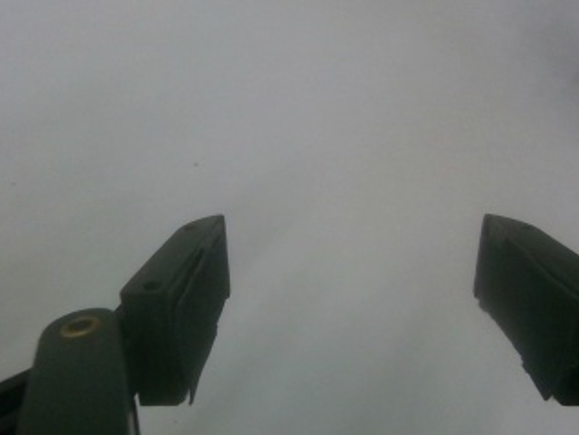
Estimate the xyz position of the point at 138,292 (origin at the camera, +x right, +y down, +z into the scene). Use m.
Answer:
(-0.026, 0.013, 0.069)

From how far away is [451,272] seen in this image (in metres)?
0.21

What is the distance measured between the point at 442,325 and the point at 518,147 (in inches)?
6.02

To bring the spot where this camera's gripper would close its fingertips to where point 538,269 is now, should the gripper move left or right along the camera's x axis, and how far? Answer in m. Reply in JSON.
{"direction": "right", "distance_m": 0.032}

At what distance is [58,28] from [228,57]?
9.1cm

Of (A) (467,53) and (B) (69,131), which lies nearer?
(B) (69,131)

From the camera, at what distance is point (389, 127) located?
24.7 centimetres

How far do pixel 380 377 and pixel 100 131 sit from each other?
0.592ft

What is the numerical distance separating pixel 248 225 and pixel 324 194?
0.05m

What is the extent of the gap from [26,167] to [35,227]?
0.03m

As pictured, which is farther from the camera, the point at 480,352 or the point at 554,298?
the point at 480,352

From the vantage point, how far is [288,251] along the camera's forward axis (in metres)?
0.20

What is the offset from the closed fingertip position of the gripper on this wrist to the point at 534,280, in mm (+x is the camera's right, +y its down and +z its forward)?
(32, 5, -38)

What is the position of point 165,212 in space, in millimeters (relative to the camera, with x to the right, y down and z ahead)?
(-58, -2, 190)

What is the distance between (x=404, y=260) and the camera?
0.686 ft

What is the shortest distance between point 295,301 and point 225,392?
0.162ft

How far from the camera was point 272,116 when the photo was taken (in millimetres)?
229

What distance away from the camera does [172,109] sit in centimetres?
21.5

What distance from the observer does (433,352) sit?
191 millimetres

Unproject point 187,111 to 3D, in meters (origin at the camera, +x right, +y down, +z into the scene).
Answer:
(-0.055, -0.057, 0.217)

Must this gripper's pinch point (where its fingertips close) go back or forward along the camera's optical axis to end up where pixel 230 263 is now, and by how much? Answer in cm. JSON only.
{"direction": "forward", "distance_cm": 7.4}

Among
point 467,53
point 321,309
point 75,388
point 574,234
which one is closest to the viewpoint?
point 75,388

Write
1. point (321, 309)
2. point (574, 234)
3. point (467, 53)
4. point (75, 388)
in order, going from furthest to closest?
point (467, 53) > point (574, 234) > point (321, 309) > point (75, 388)

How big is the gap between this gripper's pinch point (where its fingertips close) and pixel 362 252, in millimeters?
95

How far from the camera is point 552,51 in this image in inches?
13.11

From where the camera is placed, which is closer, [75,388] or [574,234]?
[75,388]

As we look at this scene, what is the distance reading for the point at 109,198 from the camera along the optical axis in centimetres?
18.6
